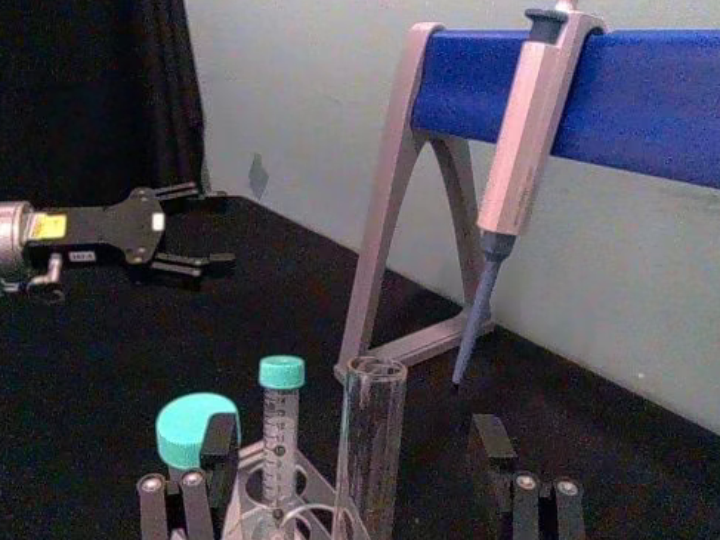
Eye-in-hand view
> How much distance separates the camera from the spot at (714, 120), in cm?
26.3 cm
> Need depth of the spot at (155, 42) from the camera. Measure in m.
0.951 m
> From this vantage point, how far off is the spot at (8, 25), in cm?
84.3 cm
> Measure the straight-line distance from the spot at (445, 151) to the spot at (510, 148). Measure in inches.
5.9 in
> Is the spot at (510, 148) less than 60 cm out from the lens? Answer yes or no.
yes
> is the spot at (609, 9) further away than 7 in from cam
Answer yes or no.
yes
